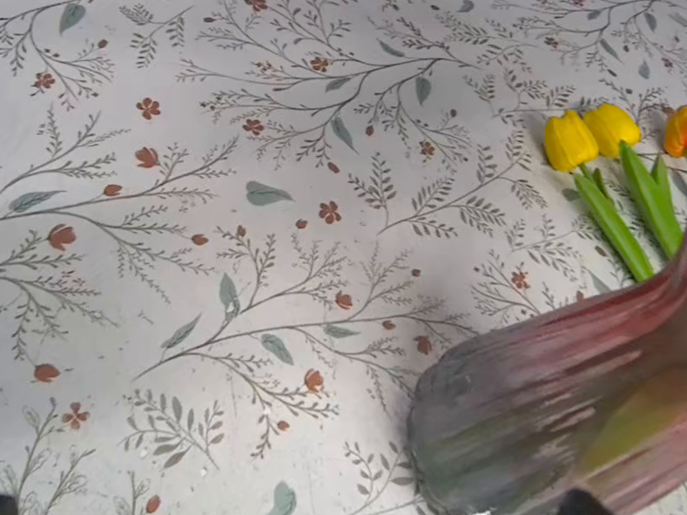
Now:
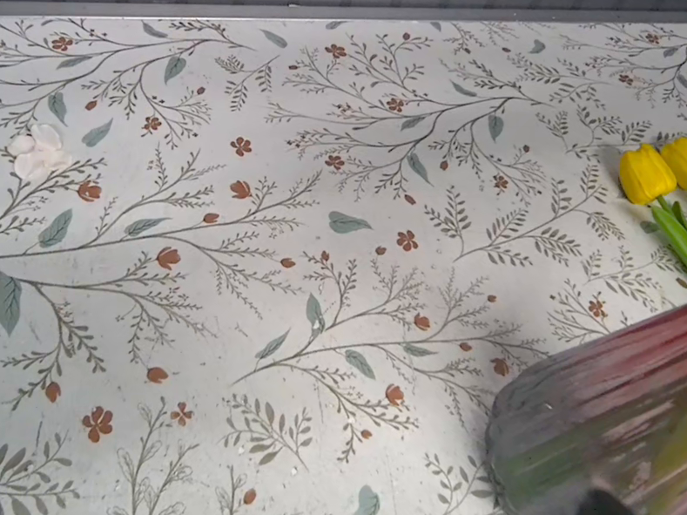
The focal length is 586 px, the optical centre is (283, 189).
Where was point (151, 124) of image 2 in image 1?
[43, 81]
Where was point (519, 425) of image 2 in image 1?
[444, 410]
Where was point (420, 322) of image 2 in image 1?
[342, 301]
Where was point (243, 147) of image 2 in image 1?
[150, 109]
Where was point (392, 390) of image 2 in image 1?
[311, 376]
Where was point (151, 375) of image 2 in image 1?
[40, 373]
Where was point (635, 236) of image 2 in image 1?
[557, 204]
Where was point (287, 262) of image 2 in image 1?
[199, 239]
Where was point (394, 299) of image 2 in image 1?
[314, 276]
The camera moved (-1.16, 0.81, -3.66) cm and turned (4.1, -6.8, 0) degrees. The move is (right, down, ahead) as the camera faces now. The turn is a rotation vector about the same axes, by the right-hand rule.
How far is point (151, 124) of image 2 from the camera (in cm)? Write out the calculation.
Match in image 1: (43, 81)
Lens distortion: small, but non-square pixels can throw off triangulation
Estimated depth ≈ 45.1 cm
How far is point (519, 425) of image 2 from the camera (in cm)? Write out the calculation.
Match in image 1: (444, 410)
Lens distortion: small, but non-square pixels can throw off triangulation
Estimated depth ≈ 31.2 cm
